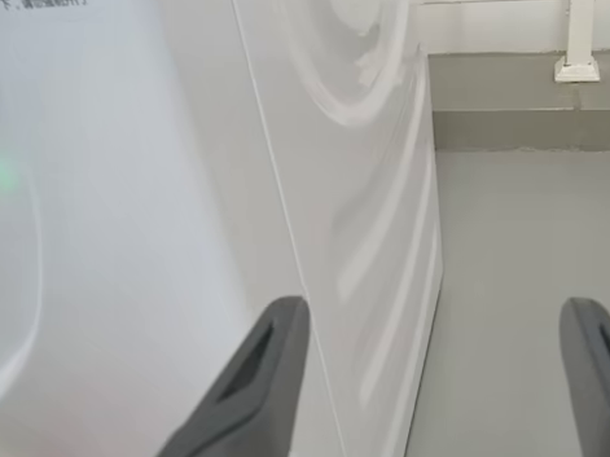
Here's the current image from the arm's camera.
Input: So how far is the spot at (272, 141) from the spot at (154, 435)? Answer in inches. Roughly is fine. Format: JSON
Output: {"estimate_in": 6}
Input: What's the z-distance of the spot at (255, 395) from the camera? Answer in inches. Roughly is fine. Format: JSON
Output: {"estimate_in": 3}
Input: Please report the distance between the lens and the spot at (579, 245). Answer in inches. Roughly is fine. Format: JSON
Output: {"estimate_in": 27}
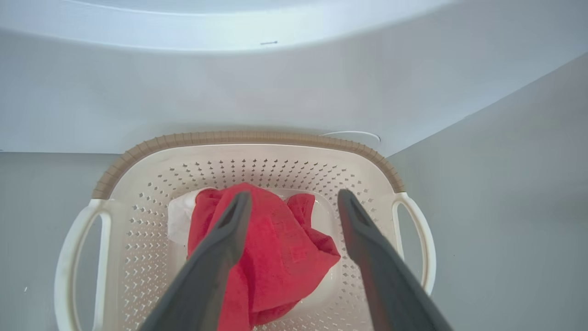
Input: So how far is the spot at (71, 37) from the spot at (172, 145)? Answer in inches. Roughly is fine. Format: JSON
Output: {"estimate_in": 4}
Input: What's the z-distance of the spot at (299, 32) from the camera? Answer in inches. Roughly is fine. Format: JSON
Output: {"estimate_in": 5}
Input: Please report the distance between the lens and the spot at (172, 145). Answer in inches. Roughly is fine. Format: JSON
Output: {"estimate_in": 8}
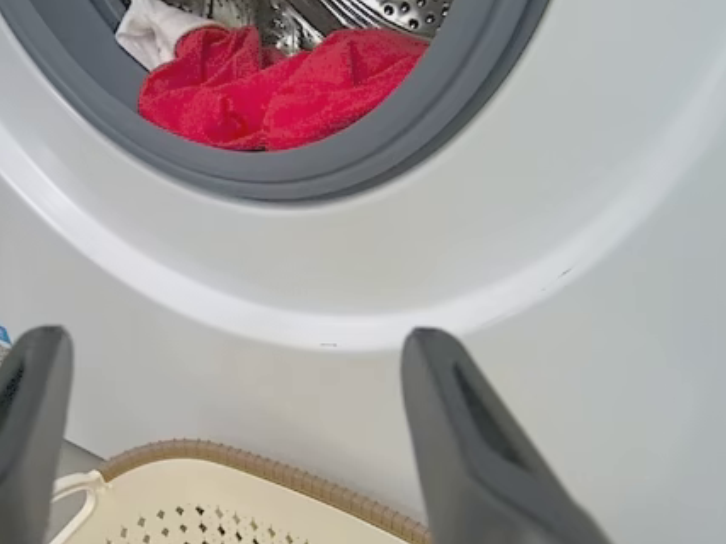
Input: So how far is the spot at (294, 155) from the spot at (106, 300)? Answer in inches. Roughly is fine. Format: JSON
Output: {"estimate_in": 7}
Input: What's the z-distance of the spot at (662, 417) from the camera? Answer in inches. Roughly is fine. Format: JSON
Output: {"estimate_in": 13}
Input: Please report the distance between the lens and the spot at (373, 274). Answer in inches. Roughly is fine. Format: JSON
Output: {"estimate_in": 15}
